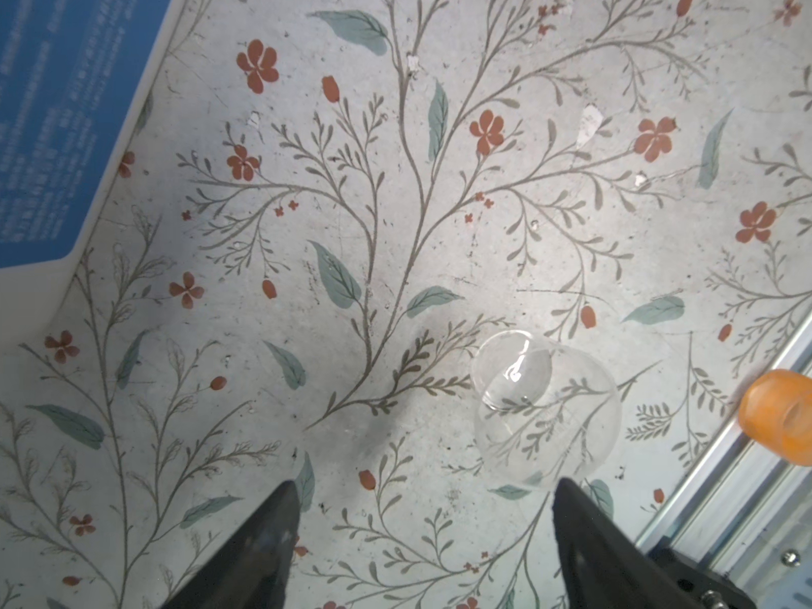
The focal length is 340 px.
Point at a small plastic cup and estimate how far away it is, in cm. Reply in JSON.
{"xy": [798, 415], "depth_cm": 16.4}
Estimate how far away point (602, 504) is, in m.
0.185
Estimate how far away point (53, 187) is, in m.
0.111
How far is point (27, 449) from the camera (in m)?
0.163
